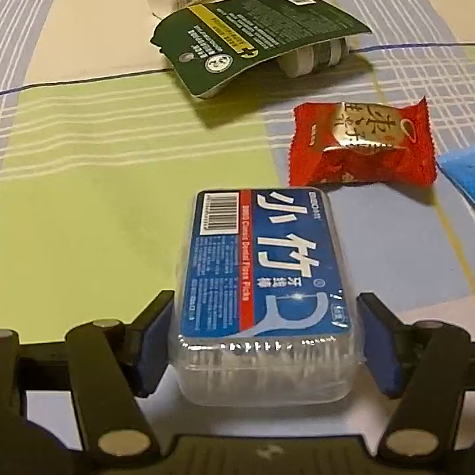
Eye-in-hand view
(1) If you guide a person sharing the camera's view toward the red snack packet seen at (343, 142) by clock directions, with 12 straight ahead, is it closer to 9 o'clock or 3 o'clock? Format: JSON
Solution: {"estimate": "3 o'clock"}
(2) Which side of the image centre has room free of the red snack packet seen at (343, 142), right or left? Format: JSON
Solution: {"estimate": "left"}
